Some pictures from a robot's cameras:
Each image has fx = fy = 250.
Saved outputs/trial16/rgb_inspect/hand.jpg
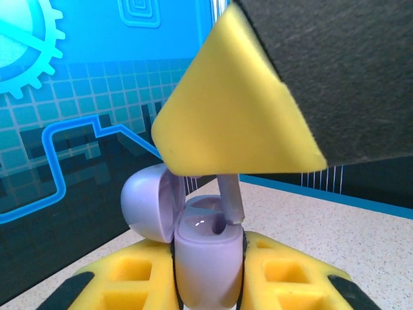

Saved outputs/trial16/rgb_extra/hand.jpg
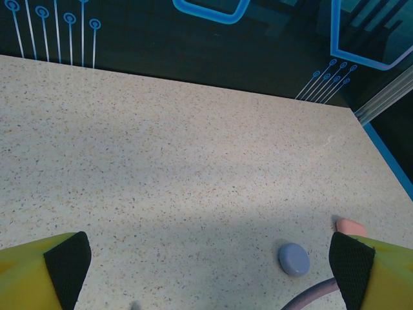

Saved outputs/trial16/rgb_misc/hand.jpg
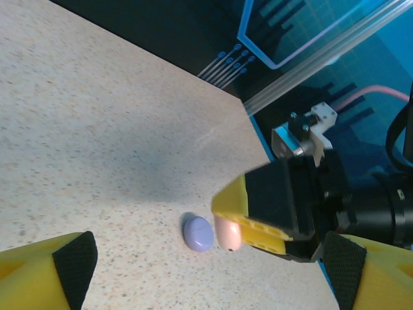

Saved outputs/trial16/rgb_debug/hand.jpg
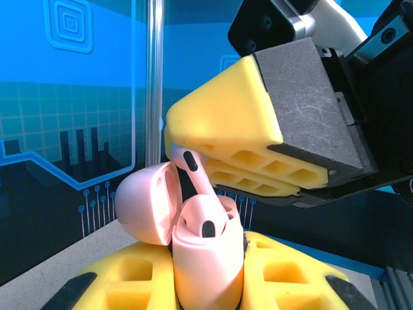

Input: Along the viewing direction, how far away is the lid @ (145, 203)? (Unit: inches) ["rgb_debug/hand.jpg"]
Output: 2.7 in
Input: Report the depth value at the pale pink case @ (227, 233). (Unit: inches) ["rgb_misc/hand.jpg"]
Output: 8.0 in
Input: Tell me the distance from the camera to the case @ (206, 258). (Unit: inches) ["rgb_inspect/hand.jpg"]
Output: 2.6 in
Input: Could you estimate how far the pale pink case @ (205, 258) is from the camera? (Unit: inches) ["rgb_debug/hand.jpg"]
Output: 2.5 in
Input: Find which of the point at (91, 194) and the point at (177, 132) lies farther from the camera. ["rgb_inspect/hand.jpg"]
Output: the point at (91, 194)
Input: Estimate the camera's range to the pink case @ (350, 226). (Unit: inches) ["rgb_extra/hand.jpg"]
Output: 18.0 in
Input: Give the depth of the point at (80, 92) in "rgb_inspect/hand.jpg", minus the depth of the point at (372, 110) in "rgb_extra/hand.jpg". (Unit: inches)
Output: -9.7 in
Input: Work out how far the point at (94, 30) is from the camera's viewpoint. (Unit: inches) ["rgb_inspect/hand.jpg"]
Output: 20.5 in
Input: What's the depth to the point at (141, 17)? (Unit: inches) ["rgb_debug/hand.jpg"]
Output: 29.2 in
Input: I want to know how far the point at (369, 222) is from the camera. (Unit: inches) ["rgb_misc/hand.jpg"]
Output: 7.1 in
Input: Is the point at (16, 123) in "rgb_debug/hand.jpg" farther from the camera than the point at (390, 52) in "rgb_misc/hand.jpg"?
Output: no
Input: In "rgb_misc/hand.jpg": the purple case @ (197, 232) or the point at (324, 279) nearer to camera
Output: the purple case @ (197, 232)
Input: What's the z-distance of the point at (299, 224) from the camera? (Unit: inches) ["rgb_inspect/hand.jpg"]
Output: 22.9 in
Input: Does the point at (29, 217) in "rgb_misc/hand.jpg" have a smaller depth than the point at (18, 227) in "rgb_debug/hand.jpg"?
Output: yes
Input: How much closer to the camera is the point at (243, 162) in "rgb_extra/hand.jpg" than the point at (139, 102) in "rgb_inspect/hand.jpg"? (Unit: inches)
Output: 5.7 in
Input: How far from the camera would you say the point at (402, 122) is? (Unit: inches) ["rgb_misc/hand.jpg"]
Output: 7.4 in
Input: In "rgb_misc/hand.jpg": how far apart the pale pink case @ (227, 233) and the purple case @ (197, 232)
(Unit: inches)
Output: 5.8 in
